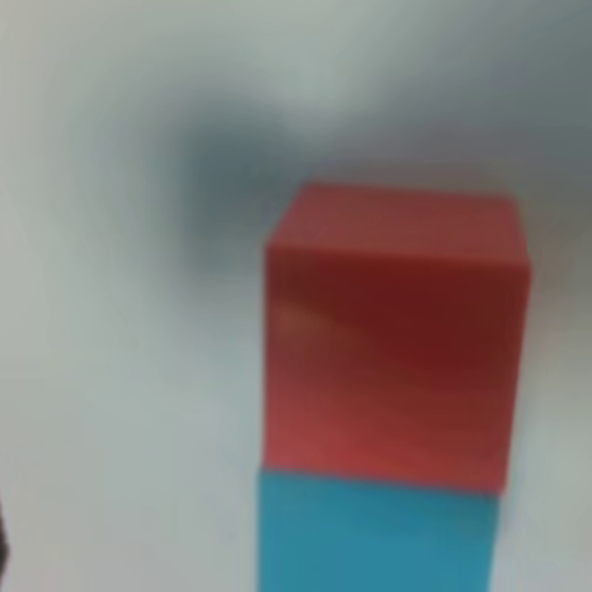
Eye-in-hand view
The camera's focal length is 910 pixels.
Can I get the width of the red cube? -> That'd be about 4.1 centimetres.
